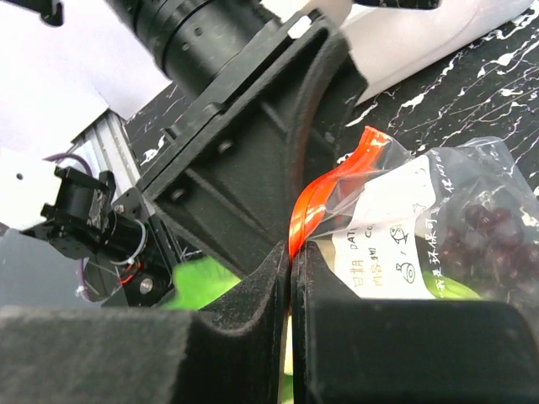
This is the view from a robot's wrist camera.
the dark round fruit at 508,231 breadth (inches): 1.1
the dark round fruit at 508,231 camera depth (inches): 11.8
